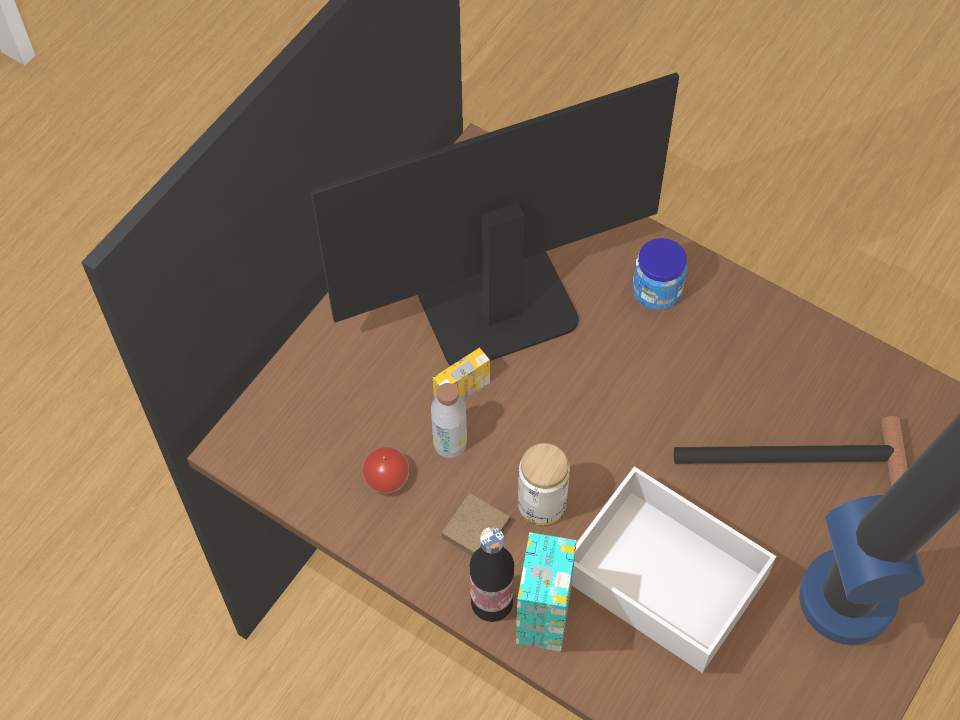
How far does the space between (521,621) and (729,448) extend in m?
0.435

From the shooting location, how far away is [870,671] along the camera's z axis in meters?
2.145

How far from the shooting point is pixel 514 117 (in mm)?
3668

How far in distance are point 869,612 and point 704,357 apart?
474mm

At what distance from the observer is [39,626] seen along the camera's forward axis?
3.052 meters

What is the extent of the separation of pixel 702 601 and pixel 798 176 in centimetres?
163.6

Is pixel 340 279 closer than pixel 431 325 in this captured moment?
Yes

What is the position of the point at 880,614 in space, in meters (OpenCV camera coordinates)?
(0.556, 0.353, 2.149)

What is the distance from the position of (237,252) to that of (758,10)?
2.072 m

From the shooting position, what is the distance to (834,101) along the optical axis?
368.5 cm

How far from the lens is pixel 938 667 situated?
2997 mm

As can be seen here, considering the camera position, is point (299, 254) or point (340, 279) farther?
point (299, 254)

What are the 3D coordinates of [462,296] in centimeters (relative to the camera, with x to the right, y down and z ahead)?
(-2.8, -10.0, 244.1)

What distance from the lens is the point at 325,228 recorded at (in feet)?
6.817

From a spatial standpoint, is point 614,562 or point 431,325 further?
point 431,325

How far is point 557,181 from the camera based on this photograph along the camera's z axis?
7.208 feet

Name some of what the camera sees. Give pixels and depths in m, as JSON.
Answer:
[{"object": "box", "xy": [545, 591], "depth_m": 2.018}, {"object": "bin", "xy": [669, 568], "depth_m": 2.219}]

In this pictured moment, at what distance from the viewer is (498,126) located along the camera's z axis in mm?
3655
